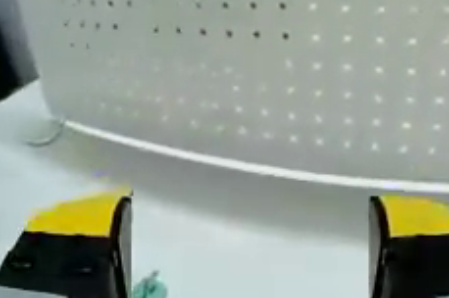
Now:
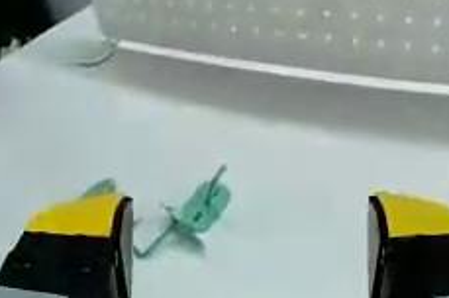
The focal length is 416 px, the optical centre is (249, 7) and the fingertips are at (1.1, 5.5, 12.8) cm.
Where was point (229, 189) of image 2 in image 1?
[166, 287]
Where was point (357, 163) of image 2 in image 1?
[304, 261]
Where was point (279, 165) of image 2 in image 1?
[222, 262]
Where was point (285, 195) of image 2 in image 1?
[226, 292]
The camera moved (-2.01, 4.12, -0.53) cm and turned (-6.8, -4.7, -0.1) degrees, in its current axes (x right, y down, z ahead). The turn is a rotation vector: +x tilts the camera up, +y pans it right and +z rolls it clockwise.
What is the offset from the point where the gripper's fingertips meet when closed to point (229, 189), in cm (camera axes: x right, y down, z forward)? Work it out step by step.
In image 1: (166, 287)
Lens distortion: too large to triangulate
Depth by eye ≈ 29.0 cm
Right of the camera ≈ -1.5 cm
Down from the camera ≈ 13.7 cm
Offset = (right, down, depth) - fingertips = (-1.5, 13.7, 29.0) - (1.1, 5.5, 12.8) = (-2.6, 8.2, 16.2) cm
Would closing now pinch that exact spot? no
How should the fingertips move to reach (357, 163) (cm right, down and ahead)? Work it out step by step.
In image 1: (304, 261)
Lens distortion: too large to triangulate
Depth by eye ≈ 29.9 cm
Right of the camera ≈ 8.4 cm
Down from the camera ≈ 12.1 cm
Offset = (right, down, depth) - fingertips = (8.4, 12.1, 29.9) - (1.1, 5.5, 12.8) = (7.3, 6.6, 17.1) cm
Would closing now pinch that exact spot? no
